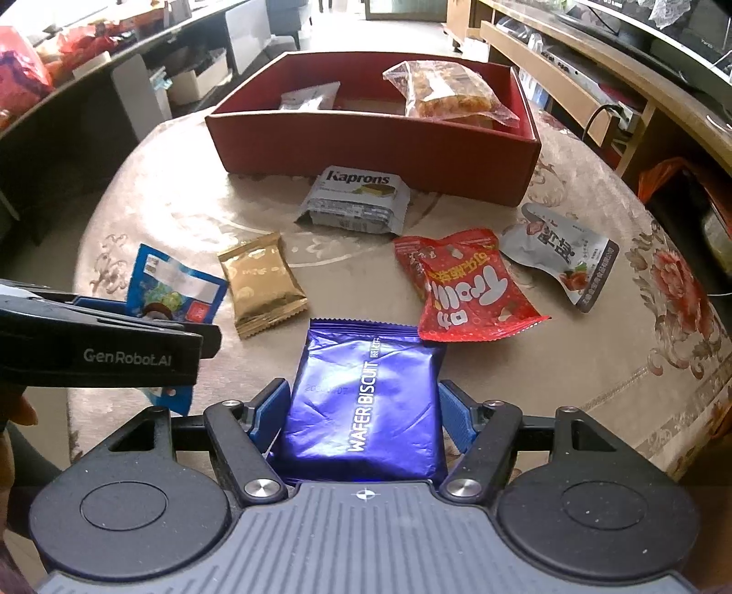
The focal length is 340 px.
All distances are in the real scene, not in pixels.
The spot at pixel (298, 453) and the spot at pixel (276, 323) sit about 11.3 centimeters from each other.
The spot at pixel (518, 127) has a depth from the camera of 23.7 centimeters.
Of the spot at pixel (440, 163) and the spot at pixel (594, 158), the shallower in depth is the spot at pixel (440, 163).
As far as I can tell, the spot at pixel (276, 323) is 21.0 centimeters from the camera.
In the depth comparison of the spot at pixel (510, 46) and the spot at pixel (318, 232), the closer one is the spot at pixel (318, 232).
